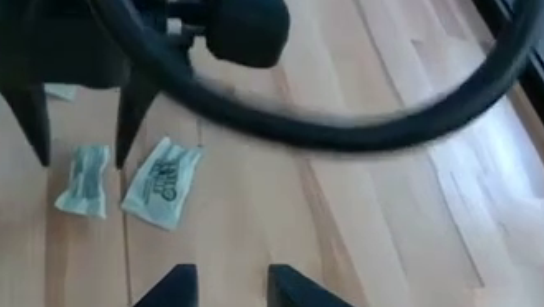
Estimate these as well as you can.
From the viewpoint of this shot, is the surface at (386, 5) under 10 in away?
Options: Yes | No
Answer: No
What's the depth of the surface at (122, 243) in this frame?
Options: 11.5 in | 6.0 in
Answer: 11.5 in
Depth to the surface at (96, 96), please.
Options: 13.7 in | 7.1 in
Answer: 13.7 in
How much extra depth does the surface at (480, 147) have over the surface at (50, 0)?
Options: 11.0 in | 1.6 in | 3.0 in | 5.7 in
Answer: 11.0 in
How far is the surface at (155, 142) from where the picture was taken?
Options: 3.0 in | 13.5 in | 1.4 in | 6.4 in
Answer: 13.5 in
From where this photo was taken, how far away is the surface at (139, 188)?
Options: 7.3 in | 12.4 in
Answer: 12.4 in
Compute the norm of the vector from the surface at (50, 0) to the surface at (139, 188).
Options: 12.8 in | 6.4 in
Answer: 6.4 in
